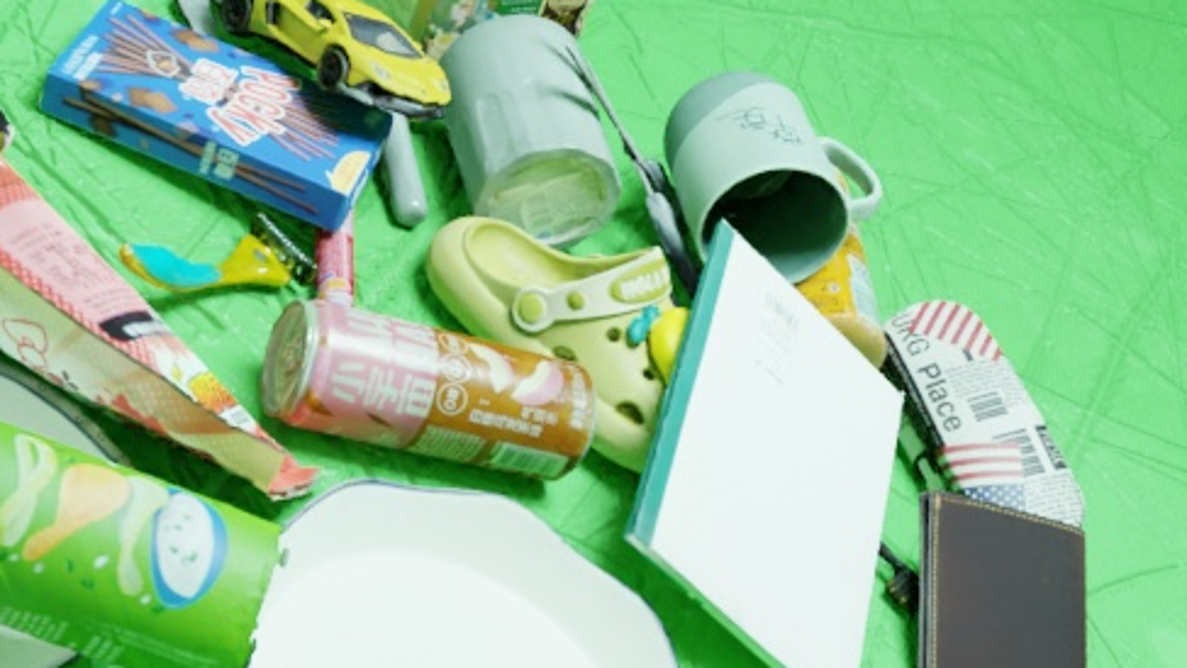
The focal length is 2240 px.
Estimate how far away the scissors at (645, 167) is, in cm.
119.7
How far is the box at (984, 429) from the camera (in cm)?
119.8
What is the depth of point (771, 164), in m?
1.180
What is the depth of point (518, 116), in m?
1.140
